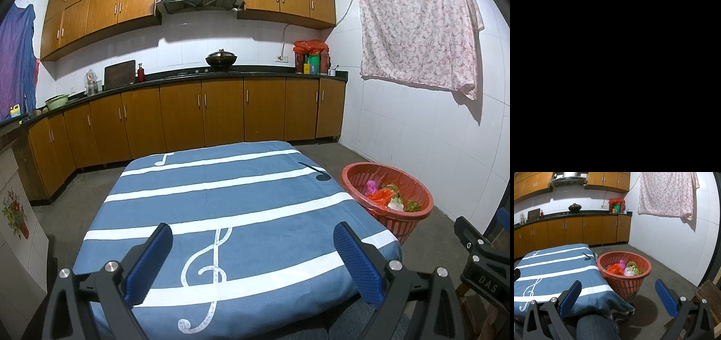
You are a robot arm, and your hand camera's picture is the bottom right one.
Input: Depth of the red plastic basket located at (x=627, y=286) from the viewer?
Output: 373 mm
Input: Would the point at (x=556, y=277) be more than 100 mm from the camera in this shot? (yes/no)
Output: Yes
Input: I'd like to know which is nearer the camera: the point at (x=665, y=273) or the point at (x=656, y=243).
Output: The point at (x=665, y=273)
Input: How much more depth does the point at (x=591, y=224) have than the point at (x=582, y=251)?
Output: 1173 mm
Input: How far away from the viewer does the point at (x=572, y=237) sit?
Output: 1620 mm
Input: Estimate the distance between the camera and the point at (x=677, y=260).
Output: 1167 mm
